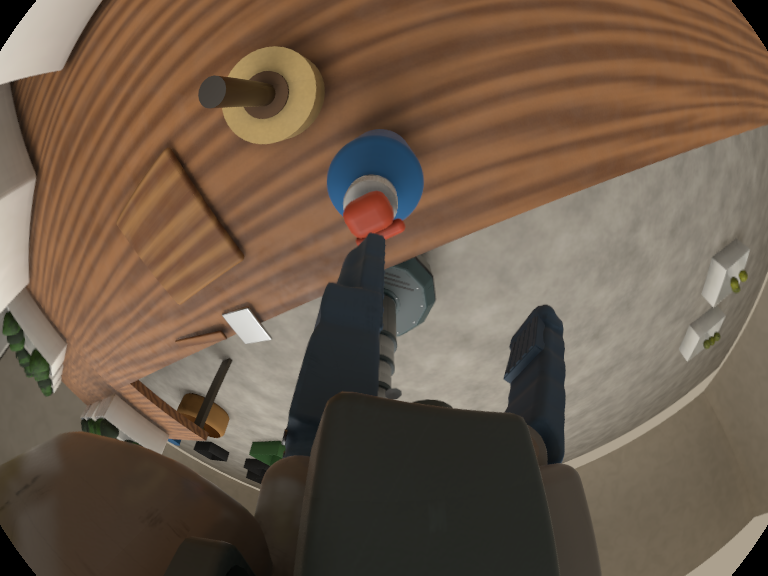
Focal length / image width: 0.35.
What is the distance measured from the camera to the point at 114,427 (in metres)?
0.98

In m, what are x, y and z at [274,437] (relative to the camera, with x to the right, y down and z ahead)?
(-1.292, 1.764, 2.697)

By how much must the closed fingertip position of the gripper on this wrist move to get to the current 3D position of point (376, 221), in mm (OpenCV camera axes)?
(-1, -25, 9)

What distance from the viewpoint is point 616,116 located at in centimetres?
27.4

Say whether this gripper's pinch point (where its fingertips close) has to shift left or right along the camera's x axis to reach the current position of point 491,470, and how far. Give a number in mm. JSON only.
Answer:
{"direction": "right", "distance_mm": 17}

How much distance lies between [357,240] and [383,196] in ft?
0.12

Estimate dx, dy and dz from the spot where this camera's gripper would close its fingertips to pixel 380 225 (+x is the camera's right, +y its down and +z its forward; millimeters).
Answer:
(1, -23, 12)

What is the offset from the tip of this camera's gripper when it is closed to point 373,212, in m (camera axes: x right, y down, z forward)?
(-0.003, -0.030, 0.006)

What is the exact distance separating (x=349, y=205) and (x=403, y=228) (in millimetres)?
37

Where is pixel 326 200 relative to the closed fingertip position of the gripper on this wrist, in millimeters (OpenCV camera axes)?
(-85, -120, 247)

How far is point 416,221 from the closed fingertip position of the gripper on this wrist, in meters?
0.29

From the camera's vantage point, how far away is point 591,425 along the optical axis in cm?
275.8

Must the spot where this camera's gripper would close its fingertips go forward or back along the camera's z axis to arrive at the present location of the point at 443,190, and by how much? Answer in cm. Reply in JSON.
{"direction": "forward", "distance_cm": 23.5}

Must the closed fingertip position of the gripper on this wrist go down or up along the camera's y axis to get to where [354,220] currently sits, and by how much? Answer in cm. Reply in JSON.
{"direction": "up", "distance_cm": 2.6}

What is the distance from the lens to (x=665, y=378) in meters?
2.25

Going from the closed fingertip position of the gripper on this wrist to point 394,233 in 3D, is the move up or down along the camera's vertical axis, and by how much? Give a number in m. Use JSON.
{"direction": "up", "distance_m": 0.021}

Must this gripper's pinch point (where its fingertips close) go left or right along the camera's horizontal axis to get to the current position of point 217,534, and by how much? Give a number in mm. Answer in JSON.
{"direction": "left", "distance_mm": 19}

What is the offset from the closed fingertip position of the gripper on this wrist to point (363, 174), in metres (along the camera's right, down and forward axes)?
(-0.013, -0.074, 0.048)

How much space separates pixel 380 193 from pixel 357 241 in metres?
0.04

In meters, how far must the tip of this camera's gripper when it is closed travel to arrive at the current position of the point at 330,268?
0.33
